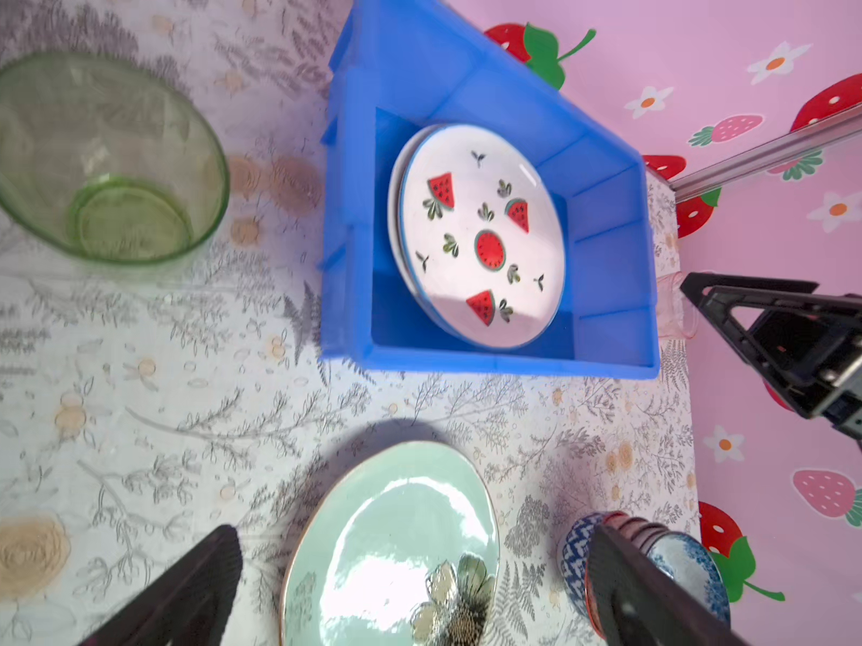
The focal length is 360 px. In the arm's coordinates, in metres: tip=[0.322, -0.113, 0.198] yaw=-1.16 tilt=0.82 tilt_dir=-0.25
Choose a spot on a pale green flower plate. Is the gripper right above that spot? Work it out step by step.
Pale green flower plate: at (390, 580)
Going straight down, the gripper lands at: (258, 455)
Offset right in the picture ~ 0.108 m
Offset up in the picture ~ -0.102 m
Picture right, in the arm's axes = (cos(yaw), sin(yaw)) = (cos(-1.16), sin(-1.16)) = (0.399, -0.917)
Picture up, in the arm's axes = (-sin(yaw), cos(yaw)) = (0.917, 0.399)
Move = offset right * picture right + offset up * picture up = 0.108 * (0.399, -0.917) + (-0.102) * (0.917, 0.399) = (-0.050, -0.140) m
New position = tip + move = (0.322, -0.113) + (-0.050, -0.140) = (0.272, -0.253) m
Distance to move = sqrt((-0.050)**2 + (-0.140)**2) = 0.149 m
Lined up (within 0.02 m)? 0.149 >= 0.02, so no
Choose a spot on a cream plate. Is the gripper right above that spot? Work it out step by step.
Cream plate: at (480, 227)
Going straight down, the gripper lands at: (258, 455)
Offset right in the picture ~ 0.185 m
Offset up in the picture ~ 0.191 m
Picture right, in the arm's axes = (cos(yaw), sin(yaw)) = (cos(-1.16), sin(-1.16)) = (0.399, -0.917)
Picture up, in the arm's axes = (-sin(yaw), cos(yaw)) = (0.917, 0.399)
Move = offset right * picture right + offset up * picture up = 0.185 * (0.399, -0.917) + 0.191 * (0.917, 0.399) = (0.249, -0.093) m
New position = tip + move = (0.322, -0.113) + (0.249, -0.093) = (0.571, -0.206) m
Distance to move = sqrt(0.249**2 + (-0.093)**2) = 0.266 m
Lined up (within 0.02 m)? 0.266 >= 0.02, so no
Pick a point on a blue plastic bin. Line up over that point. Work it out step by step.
Blue plastic bin: at (419, 70)
Going straight down, the gripper lands at: (258, 455)
Offset right in the picture ~ 0.093 m
Offset up in the picture ~ 0.283 m
Picture right, in the arm's axes = (cos(yaw), sin(yaw)) = (cos(-1.16), sin(-1.16)) = (0.399, -0.917)
Picture up, in the arm's axes = (-sin(yaw), cos(yaw)) = (0.917, 0.399)
Move = offset right * picture right + offset up * picture up = 0.093 * (0.399, -0.917) + 0.283 * (0.917, 0.399) = (0.297, 0.028) m
New position = tip + move = (0.322, -0.113) + (0.297, 0.028) = (0.619, -0.085) m
Distance to move = sqrt(0.297**2 + 0.028**2) = 0.298 m
Already lined up (within 0.02 m)? 0.298 >= 0.02, so no
